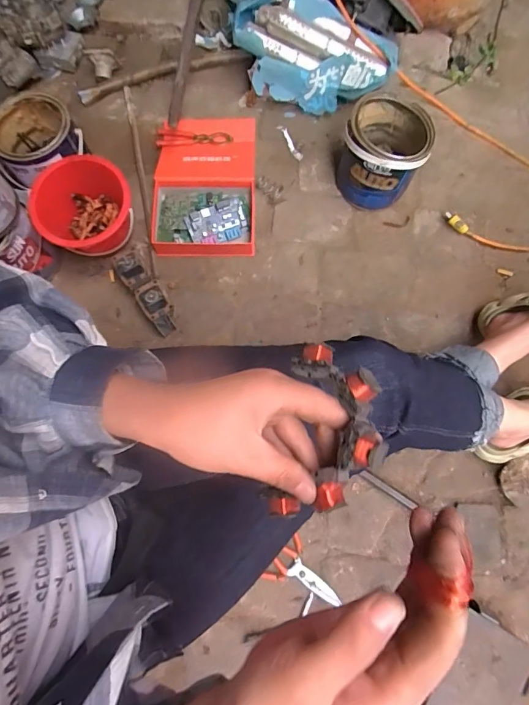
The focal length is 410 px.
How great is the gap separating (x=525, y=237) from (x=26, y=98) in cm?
103.7

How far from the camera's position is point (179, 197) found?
899mm

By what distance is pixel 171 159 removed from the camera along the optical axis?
0.923 m

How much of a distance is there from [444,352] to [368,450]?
0.506 meters

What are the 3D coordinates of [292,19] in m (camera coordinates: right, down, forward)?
(0.057, -0.671, 0.835)

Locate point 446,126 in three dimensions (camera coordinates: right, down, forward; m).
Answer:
(0.399, -0.497, 0.910)

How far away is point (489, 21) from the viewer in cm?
96.3

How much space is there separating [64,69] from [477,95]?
0.971 m

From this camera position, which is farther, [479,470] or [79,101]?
[79,101]

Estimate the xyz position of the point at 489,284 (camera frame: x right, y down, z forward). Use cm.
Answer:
(45.5, -13.8, 83.8)

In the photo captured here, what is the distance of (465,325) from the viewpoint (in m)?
0.815

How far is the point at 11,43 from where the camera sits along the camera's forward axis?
38.01 inches

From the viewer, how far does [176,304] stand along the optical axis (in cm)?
86.3

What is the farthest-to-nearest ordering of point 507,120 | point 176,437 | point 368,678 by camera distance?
1. point 507,120
2. point 176,437
3. point 368,678

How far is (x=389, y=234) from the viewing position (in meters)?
0.864

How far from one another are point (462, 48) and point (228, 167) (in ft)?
2.025

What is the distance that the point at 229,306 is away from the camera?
2.783ft

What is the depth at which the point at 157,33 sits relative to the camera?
40.16 inches

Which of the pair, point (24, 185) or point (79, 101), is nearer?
point (24, 185)

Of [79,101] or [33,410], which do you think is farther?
[79,101]

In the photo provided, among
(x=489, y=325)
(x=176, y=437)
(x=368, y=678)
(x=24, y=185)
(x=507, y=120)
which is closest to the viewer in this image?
(x=368, y=678)

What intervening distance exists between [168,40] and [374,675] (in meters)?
1.281

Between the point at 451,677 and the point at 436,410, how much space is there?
0.452 meters
